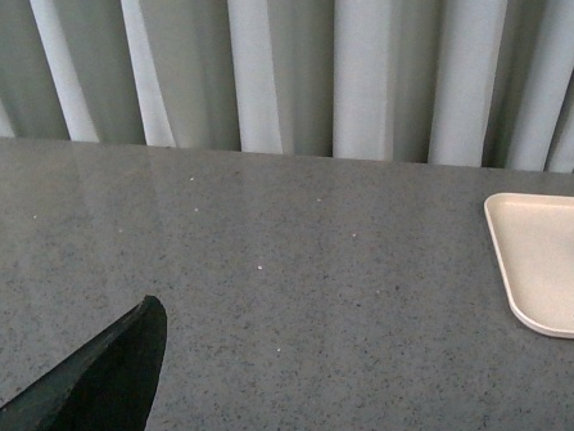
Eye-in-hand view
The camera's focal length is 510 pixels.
[request] Please report the distance between the lens and point x=453, y=418.
[reply] 13.7in.
[request] How far would I have to move to get from point x=69, y=300 to point x=370, y=98 in a straight line?
[reply] 16.2in.
[request] How far away does point x=225, y=266 sit from the point where this was shot?
[reply] 19.8in.
[request] How far is point x=121, y=423 from me, looking through this camera?
[reply] 3.4in.
[request] Identify the one closer to the camera: point x=370, y=98 or point x=473, y=310.
[reply] Point x=473, y=310.
[request] camera to point x=69, y=300 distance pls
[reply] 18.4in.
[request] Would you say point x=247, y=310 sits under 38in away from the camera?
[reply] Yes.
